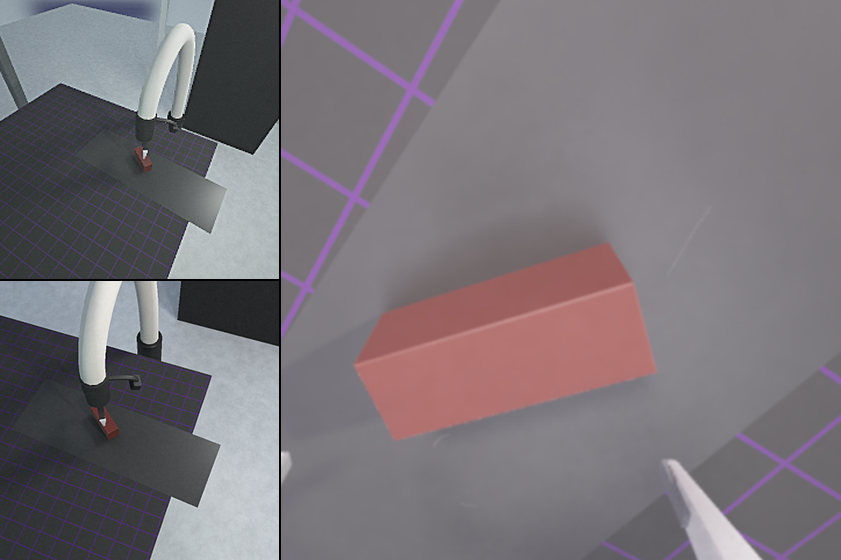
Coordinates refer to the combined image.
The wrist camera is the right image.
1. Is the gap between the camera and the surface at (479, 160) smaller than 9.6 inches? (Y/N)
Y
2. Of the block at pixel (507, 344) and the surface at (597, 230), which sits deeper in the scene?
surface at (597, 230)
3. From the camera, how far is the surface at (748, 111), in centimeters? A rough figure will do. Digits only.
19
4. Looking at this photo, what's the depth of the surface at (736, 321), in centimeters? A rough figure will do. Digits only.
22
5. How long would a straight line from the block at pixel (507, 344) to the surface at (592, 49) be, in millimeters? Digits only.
110
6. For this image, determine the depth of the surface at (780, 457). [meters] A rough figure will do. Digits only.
0.26
